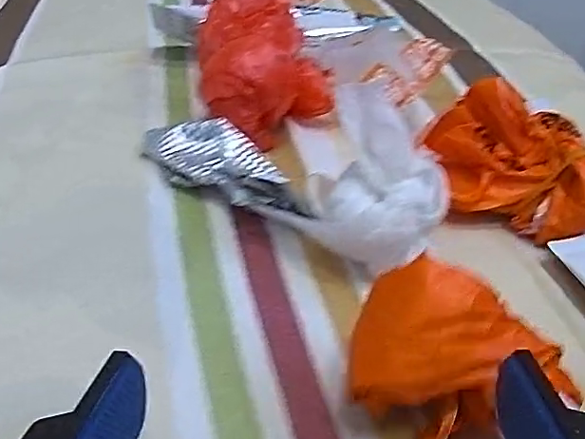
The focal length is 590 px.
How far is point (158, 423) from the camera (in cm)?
14.2
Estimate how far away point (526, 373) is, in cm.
10.3
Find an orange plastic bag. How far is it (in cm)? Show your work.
Pixel: (518, 162)
Opposite edges: (449, 108), (583, 232)
Size in pixels = sqrt((583 - 449)^2 + (232 - 108)^2) = 183 px
Real size ≈ 6.9 cm
Distance = focal length * real size / size in pixels = 590 * 6.9 / 183 = 22.2 cm
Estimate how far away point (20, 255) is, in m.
0.18
